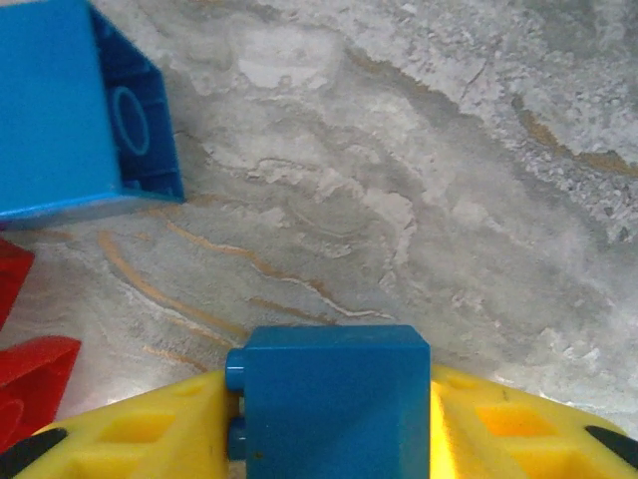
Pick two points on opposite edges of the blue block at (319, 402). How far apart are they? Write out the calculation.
Physical span ≈ 3.6 cm
Endpoints: (244, 402), (429, 402)
Span in the image = 429 - 244 = 185 px
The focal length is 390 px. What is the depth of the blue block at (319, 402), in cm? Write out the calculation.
Distance from the camera = focal length * physical span / span in the image = 390 * 3.6 / 185 = 7.6 cm
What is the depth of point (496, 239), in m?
0.094
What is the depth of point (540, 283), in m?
0.094
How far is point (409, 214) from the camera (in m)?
0.093
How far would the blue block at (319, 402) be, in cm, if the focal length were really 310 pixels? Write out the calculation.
Distance from the camera = focal length * physical span / span in the image = 310 * 3.6 / 185 = 6.0 cm
